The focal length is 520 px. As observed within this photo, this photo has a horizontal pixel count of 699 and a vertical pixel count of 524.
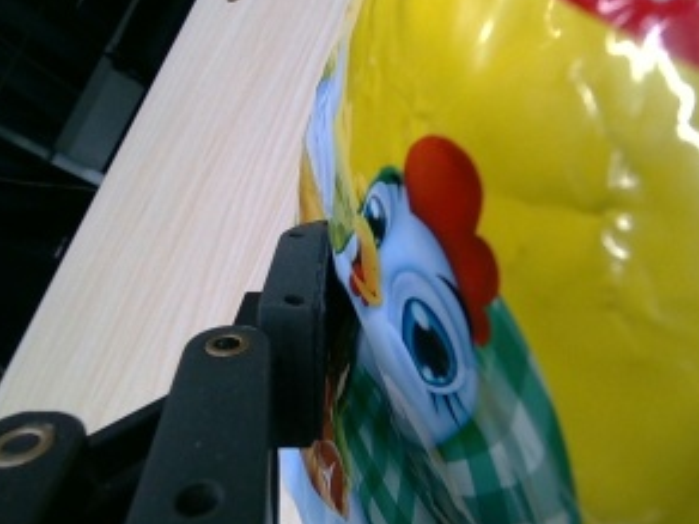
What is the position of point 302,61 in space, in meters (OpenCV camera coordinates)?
(-0.030, -0.130, 0.338)

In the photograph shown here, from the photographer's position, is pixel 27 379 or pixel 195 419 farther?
pixel 27 379

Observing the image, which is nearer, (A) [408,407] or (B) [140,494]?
(B) [140,494]

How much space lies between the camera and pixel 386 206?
0.244 ft

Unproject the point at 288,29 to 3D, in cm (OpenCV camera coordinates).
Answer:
(-4.3, -16.3, 36.6)

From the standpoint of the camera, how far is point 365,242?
3.17 inches

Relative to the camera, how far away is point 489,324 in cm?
6.1

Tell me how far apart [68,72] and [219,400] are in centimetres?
194.1

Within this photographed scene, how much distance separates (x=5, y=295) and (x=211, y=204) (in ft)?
5.33

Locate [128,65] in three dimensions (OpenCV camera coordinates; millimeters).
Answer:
(-490, -435, 1162)

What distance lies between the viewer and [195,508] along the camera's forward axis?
0.180 ft

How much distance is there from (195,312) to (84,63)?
171.3 cm

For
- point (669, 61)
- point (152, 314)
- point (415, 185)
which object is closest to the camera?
point (669, 61)

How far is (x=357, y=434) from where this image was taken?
93mm

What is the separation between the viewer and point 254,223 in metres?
0.30

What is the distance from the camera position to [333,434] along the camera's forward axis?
100 mm

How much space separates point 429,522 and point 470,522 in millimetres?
12

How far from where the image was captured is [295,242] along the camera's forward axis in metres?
0.10

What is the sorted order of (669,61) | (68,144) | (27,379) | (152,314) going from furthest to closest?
(68,144) > (27,379) > (152,314) > (669,61)

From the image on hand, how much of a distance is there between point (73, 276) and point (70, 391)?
0.379ft

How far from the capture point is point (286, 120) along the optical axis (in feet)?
1.06

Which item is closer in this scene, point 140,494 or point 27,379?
point 140,494

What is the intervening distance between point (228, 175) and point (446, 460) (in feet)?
0.99
